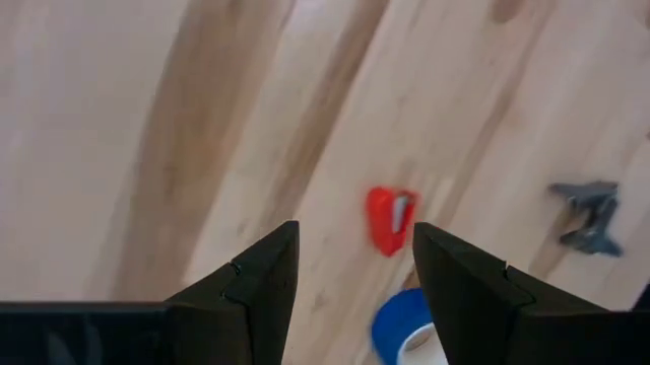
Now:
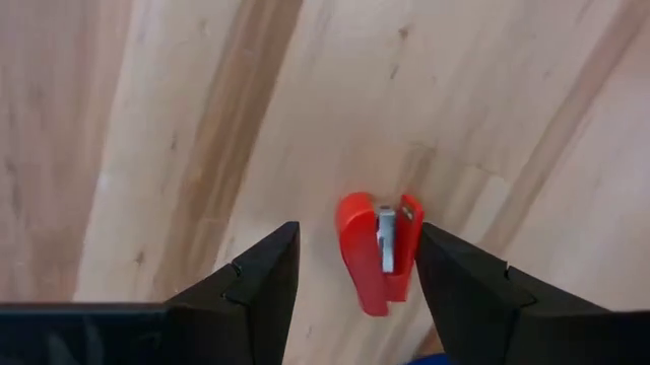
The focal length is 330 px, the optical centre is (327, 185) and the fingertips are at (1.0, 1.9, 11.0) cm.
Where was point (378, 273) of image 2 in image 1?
[389, 233]
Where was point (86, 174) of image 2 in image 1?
[218, 172]
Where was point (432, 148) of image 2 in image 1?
[414, 162]
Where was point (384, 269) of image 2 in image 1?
[392, 231]
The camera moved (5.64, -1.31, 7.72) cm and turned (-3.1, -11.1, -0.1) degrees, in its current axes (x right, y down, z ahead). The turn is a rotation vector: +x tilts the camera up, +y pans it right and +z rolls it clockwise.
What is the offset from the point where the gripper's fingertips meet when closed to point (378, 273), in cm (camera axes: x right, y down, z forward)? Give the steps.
Match in image 1: (389, 233)
Lens distortion: small
Without the rotation = (389, 233) rotated by (3.1, 11.1, 0.1) degrees = (458, 217)
Disparity in x = 458 - 378 = 80 px
Pixels from centre = 458 - 327 = 131 px
Depth = (focal length * move right - pixels from centre * move ahead) / disparity = (330 * 5.64 - 131 * 7.72) / 80 = (1861.2 - 1011.32) / 80 = 849.88 / 80 = 10.6 cm
Right of the camera = (x - centre x) * depth / focal length = (378 - 327) * 10.6 / 330 = 1.6 cm
Down from the camera = (y - centre y) * depth / focal length = (273 - 185) * 10.6 / 330 = 2.8 cm
Offset = (right, down, depth) - fingertips = (1.6, 2.8, 10.6) - (1.0, 1.9, 11.0) = (0.6, 0.9, -0.4) cm
Between the fingers? yes
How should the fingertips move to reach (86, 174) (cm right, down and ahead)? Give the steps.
Match in image 1: (218, 172)
Lens distortion: small
Without the rotation = (218, 172) rotated by (3.1, 11.1, 0.1) degrees = (285, 155)
Disparity in x = 285 - 86 = 199 px
Pixels from centre = 285 - 327 = -42 px
Depth = (focal length * move right - pixels from centre * move ahead) / disparity = (330 * 5.64 - (-42) * 7.72) / 199 = (1861.2 - (-324.24)) / 199 = 2185.44 / 199 = 11.0 cm
Right of the camera = (x - centre x) * depth / focal length = (86 - 327) * 11.0 / 330 = -8.0 cm
Down from the camera = (y - centre y) * depth / focal length = (174 - 185) * 11.0 / 330 = -0.4 cm
Offset = (right, down, depth) - fingertips = (-8.0, -0.4, 11.0) - (1.0, 1.9, 11.0) = (-9.0, -2.3, 0.0) cm
Between the fingers? no
